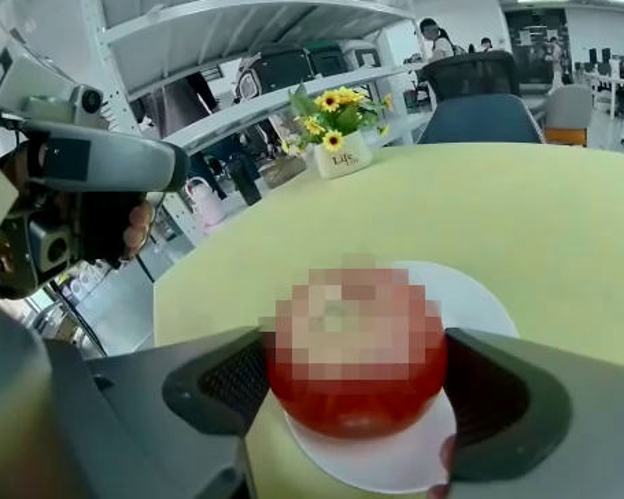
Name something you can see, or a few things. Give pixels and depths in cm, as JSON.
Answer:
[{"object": "apple", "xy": [355, 344], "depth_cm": 6.5}]

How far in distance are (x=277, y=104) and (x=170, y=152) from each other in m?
0.815

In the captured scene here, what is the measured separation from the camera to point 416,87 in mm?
3697

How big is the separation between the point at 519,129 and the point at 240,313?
76.1 centimetres

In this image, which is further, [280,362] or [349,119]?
[349,119]

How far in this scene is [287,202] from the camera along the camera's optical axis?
16.81 inches

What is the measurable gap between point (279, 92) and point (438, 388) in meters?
0.906

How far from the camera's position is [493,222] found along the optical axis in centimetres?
15.7

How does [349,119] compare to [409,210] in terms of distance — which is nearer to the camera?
[409,210]

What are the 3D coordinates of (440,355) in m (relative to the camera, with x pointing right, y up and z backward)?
(0.045, -0.040, -0.062)

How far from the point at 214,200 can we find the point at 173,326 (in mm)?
721

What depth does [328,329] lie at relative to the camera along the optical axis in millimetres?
71

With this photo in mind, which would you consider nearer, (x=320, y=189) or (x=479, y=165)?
(x=479, y=165)

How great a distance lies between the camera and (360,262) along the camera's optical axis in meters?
0.204

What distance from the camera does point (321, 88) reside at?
2.485ft

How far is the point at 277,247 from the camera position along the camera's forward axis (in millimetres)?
301

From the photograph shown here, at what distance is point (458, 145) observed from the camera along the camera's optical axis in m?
0.315

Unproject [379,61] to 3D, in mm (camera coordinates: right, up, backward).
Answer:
(402, 1295, -1040)
